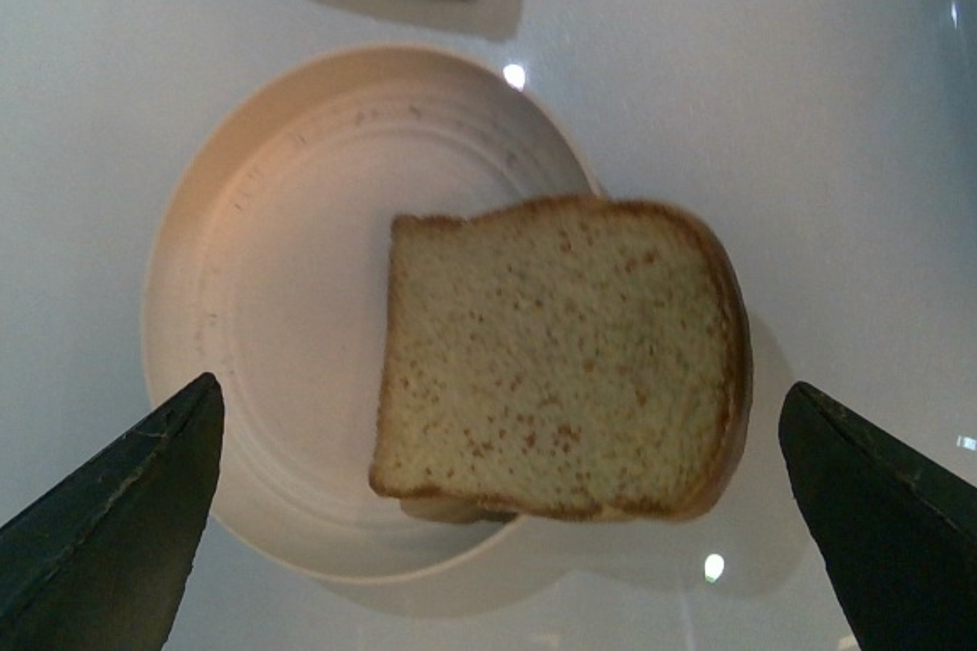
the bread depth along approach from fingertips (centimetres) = 9.9
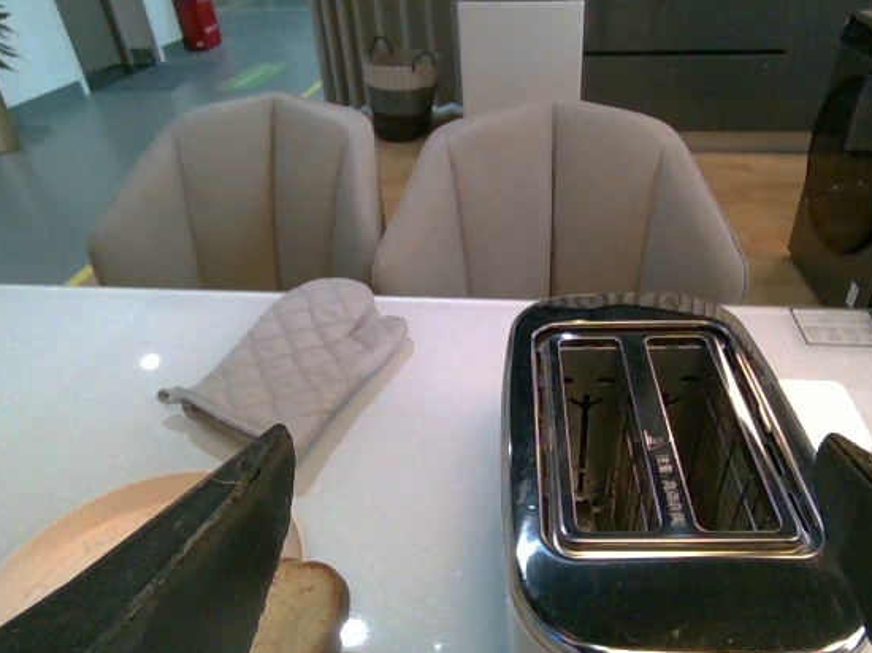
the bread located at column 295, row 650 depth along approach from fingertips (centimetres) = 13.5
